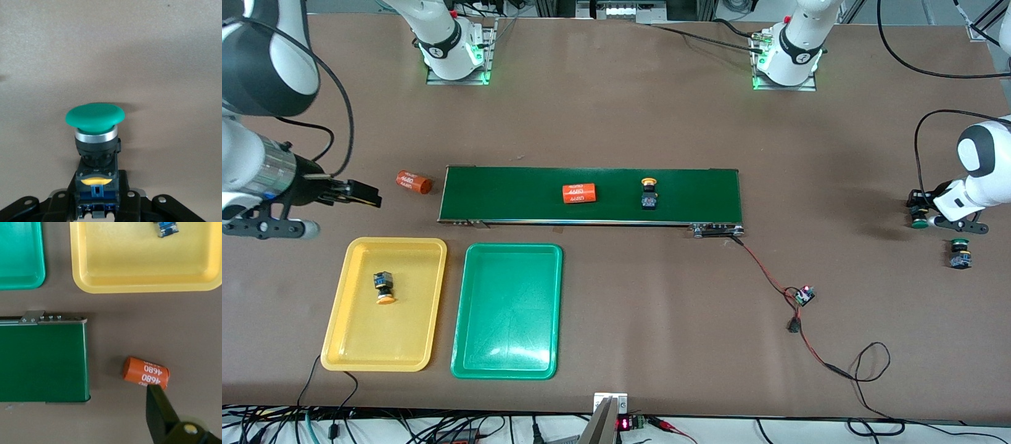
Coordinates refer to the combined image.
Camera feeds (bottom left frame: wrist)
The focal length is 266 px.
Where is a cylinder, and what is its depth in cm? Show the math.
Position in the image: (146, 373)
Endpoints: (123, 367), (168, 381)
Size in the image = √((168 − 123)² + (381 − 367)²) = 47 px
Real size ≈ 8.5 cm
Distance = focal length × real size ÷ size in the image = 266 × 8.5 ÷ 47 = 48.1 cm
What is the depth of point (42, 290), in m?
0.497
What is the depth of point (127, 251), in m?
0.470
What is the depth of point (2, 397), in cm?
48.1
